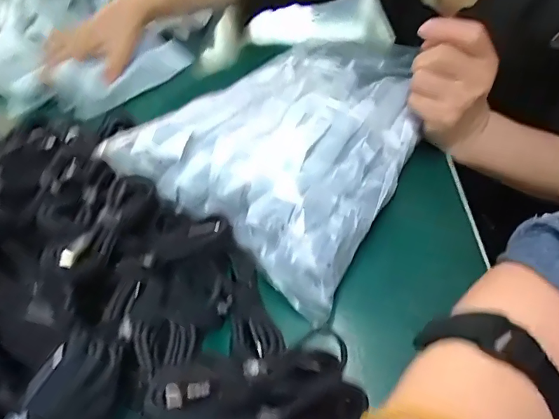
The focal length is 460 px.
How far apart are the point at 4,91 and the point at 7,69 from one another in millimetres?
30

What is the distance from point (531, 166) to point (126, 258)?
0.368m

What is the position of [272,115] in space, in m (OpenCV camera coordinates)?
(-0.006, -0.076, 0.371)

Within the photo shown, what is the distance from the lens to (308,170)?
0.332m

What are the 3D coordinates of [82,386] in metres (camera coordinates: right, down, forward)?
(-0.100, 0.090, 0.234)

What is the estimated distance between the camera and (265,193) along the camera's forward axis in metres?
0.328

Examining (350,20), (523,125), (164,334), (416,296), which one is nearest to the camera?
(164,334)

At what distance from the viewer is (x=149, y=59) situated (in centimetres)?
57.4

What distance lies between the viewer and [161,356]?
269mm

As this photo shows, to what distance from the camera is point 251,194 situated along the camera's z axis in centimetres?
33.1

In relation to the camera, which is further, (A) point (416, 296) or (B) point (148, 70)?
(B) point (148, 70)

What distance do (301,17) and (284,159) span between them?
0.390 m

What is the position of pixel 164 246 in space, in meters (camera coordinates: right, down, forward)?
(-0.081, 0.026, 0.325)

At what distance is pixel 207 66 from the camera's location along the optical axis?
763mm

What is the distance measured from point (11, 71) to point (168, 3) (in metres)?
0.208

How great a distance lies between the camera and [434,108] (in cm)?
38.6

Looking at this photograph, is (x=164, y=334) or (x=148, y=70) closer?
(x=164, y=334)

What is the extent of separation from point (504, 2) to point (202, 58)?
0.463m

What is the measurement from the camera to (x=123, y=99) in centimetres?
54.8

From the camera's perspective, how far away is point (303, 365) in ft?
0.870

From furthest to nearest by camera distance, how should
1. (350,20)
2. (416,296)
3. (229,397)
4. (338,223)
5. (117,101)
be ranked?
(350,20), (117,101), (416,296), (338,223), (229,397)

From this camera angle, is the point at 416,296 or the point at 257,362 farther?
the point at 416,296

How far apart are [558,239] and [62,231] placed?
305mm
